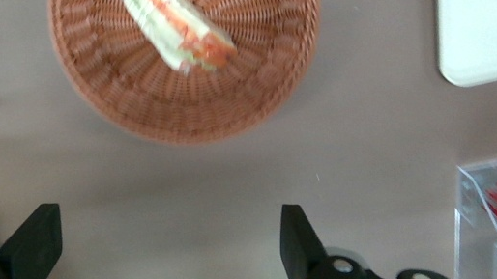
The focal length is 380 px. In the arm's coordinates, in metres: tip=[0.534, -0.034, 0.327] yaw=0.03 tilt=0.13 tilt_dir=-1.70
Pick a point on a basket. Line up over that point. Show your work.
Basket: at (94, 70)
Spot straight below the gripper: (195, 56)
Gap right in the image ~ -0.119 m
Gap up in the image ~ -0.009 m
Image right, in the arm's axes = (cos(yaw), sin(yaw)) = (cos(0.03), sin(0.03)) = (1.000, 0.030)
Image up, in the arm's axes = (-sin(yaw), cos(yaw)) = (-0.030, 1.000)
Move = gap right * image right + gap up * image up = -0.119 * (1.000, 0.030) + (-0.009) * (-0.030, 1.000) = (-0.119, -0.013) m
Goal = tip + move = (0.534, -0.034) + (-0.119, -0.013) = (0.415, -0.047) m
Distance to move = sqrt((-0.119)**2 + (-0.013)**2) = 0.120 m
Lined up already (within 0.02 m)? 0.120 >= 0.02, so no
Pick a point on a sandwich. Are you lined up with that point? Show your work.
Sandwich: at (177, 29)
Spot straight below the gripper: (195, 56)
Gap right in the image ~ -0.014 m
Gap up in the image ~ 0.049 m
Image right, in the arm's axes = (cos(yaw), sin(yaw)) = (cos(0.03), sin(0.03)) = (1.000, 0.030)
Image up, in the arm's axes = (-sin(yaw), cos(yaw)) = (-0.030, 1.000)
Move = gap right * image right + gap up * image up = -0.014 * (1.000, 0.030) + 0.049 * (-0.030, 1.000) = (-0.015, 0.049) m
Goal = tip + move = (0.534, -0.034) + (-0.015, 0.049) = (0.519, 0.015) m
Distance to move = sqrt((-0.015)**2 + 0.049**2) = 0.051 m
Lined up (within 0.02 m)? 0.051 >= 0.02, so no
